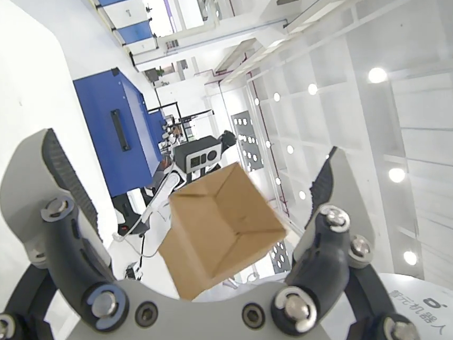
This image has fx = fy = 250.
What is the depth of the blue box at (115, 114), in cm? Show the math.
True span ~ 39.3 cm
Opposite edges: (102, 72), (139, 187)
Apparent span = sqrt((139 - 102)**2 + (187 - 72)**2) = 121 px
Depth = focal length * true span / apparent span = 250 * 39.3 / 121 = 81.2 cm
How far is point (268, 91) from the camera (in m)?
7.04
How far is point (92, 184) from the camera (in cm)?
65.6
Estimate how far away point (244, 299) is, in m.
0.06
